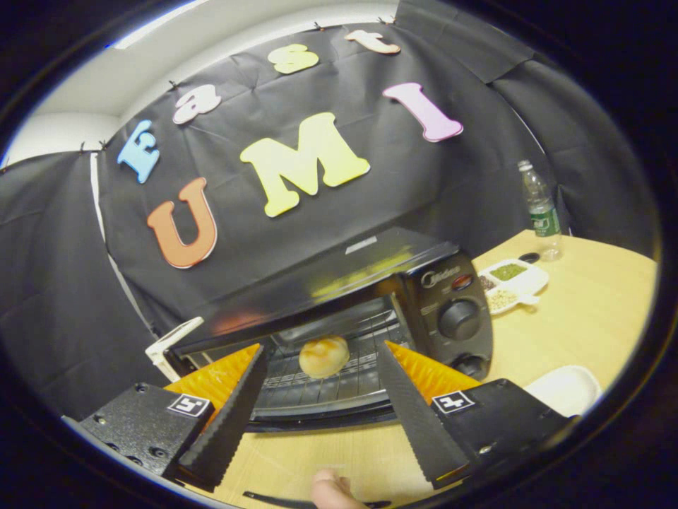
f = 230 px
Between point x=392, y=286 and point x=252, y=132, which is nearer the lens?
Point x=392, y=286
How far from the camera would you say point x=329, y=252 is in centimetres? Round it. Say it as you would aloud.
Sixty-seven centimetres
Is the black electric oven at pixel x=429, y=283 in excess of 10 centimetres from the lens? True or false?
True
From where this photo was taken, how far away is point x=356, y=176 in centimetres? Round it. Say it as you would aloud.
Sixty-four centimetres
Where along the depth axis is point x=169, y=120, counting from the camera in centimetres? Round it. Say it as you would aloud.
Fifty-nine centimetres
